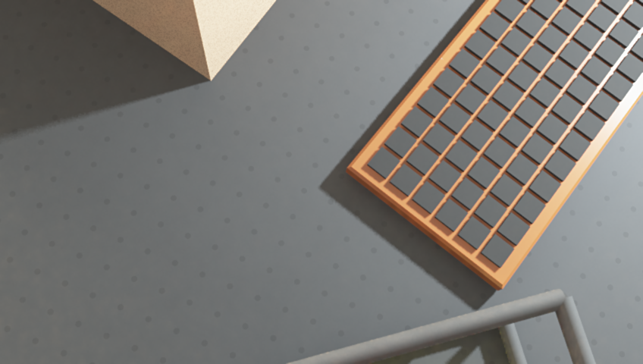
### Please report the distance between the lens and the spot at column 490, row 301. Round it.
About 48cm.

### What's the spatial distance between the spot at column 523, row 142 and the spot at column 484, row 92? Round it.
It's about 4cm.

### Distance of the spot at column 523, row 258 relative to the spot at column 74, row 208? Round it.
Around 30cm.

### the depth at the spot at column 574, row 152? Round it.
About 49cm from the camera.

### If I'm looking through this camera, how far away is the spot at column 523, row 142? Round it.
50cm or so.

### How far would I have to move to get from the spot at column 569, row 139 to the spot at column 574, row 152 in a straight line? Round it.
It comes to 1cm.

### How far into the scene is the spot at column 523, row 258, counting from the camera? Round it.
Around 48cm.

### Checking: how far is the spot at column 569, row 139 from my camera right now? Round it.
That's 50cm.

